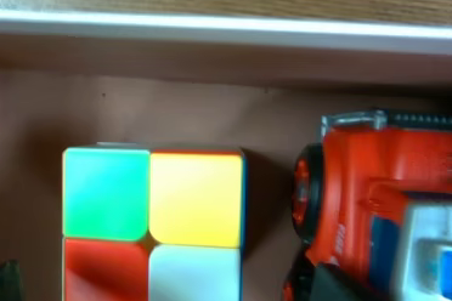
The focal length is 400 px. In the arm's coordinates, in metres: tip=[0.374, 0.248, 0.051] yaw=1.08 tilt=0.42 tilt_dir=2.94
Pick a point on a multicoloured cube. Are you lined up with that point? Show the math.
Multicoloured cube: pixel (154, 198)
Going straight down, the gripper lands at: (175, 267)
Error right in the image ≈ -0.006 m
Error up in the image ≈ 0.018 m
Image right, in the arm's axes = (cos(yaw), sin(yaw)) = (cos(1.08), sin(1.08)) = (0.471, 0.882)
Image up, in the arm's axes = (-sin(yaw), cos(yaw)) = (-0.882, 0.471)
Move = error right * image right + error up * image up = -0.006 * (0.471, 0.882) + 0.018 * (-0.882, 0.471) = (-0.019, 0.003) m
Goal = tip + move = (0.374, 0.248) + (-0.019, 0.003) = (0.355, 0.251) m
Distance to move = sqrt((-0.019)^2 + 0.003^2) = 0.019 m
Lined up (within 0.02 m)? 0.019 < 0.02, so yes
